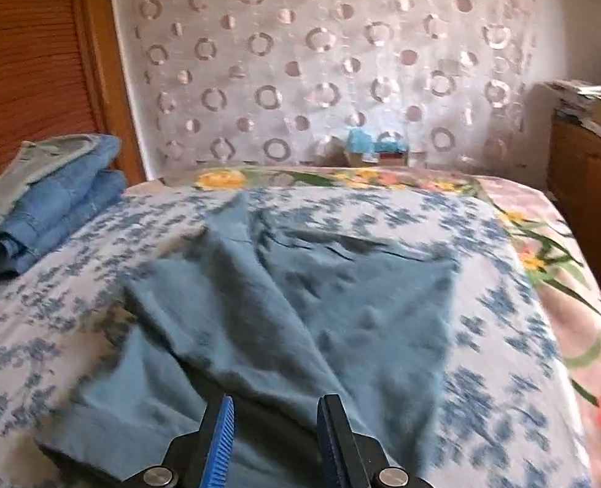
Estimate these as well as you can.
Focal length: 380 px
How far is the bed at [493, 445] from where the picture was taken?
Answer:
~0.16 m
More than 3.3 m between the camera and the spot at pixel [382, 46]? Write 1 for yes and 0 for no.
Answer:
0
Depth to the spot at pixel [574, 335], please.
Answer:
~0.56 m
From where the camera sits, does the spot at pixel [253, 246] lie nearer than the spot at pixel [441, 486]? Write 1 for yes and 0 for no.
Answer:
0
